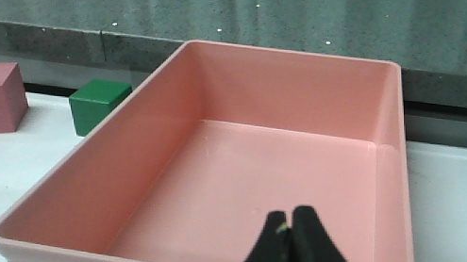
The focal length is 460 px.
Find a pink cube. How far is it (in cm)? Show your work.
Position in the image: (7, 92)
Edge pixels: (8, 62), (8, 131)
Size in the image = 131 - 62 = 69 px
Actual size ≈ 8.0 cm
Depth = focal length · actual size / size in the image = 460 · 8.0 / 69 = 53.3 cm
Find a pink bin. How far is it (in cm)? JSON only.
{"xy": [123, 245], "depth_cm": 38.8}
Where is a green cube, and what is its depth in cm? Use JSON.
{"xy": [95, 99], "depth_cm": 50.8}
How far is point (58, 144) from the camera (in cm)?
51.6
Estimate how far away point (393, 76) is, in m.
0.50
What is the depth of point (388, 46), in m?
0.56
